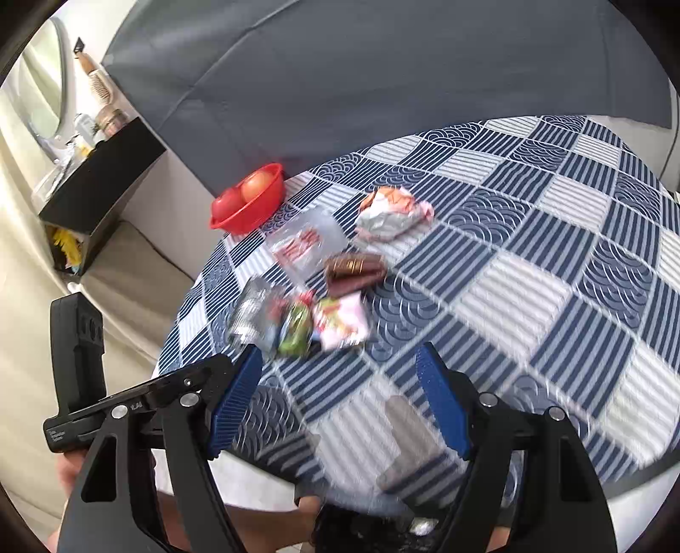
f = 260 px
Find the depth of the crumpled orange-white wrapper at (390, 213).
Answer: 27.2cm
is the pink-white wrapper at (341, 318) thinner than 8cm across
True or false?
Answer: true
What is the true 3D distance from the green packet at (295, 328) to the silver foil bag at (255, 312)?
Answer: 4.2cm
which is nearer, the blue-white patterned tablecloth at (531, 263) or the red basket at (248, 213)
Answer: the blue-white patterned tablecloth
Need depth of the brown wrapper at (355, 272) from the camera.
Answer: 24.6cm
